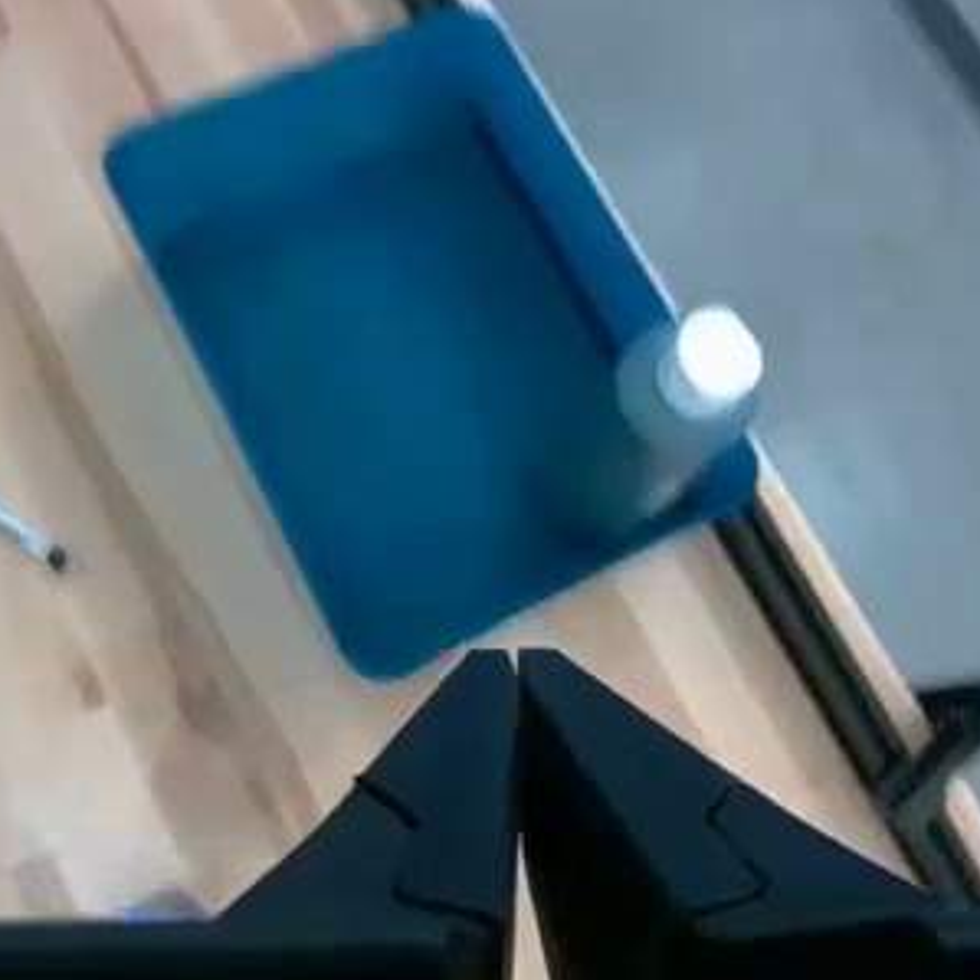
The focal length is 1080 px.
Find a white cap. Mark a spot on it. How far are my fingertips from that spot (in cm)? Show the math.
Where the fingertips would meet: at (536, 708), depth ≈ 10.9 cm
White cap: at (712, 365), depth ≈ 33.0 cm
Ahead = object depth - fingertip depth = 33.0 - 10.9 = 22.1 cm
Right of the fingertips ≈ 7.6 cm
Down from the fingertips ≈ -6.8 cm
Distance = sqrt(ahead^2 + right^2 + down^2) = sqrt(22.1^2 + 7.6^2 + (-6.8)^2) = 24.3 cm
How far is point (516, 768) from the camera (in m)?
0.082
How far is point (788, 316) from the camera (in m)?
1.485
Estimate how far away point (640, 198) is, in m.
1.508
